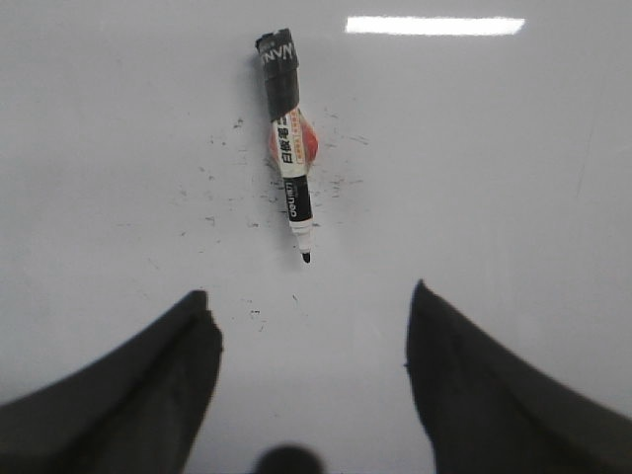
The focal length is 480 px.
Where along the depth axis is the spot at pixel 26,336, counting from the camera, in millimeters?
348 millimeters.
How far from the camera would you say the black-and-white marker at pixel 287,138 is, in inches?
11 inches.
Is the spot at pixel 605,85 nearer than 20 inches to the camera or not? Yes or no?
Yes.
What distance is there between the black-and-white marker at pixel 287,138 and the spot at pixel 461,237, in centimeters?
14 centimeters.
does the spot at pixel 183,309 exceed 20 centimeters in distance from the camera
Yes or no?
No.
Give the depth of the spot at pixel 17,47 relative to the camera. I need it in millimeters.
282 millimeters.
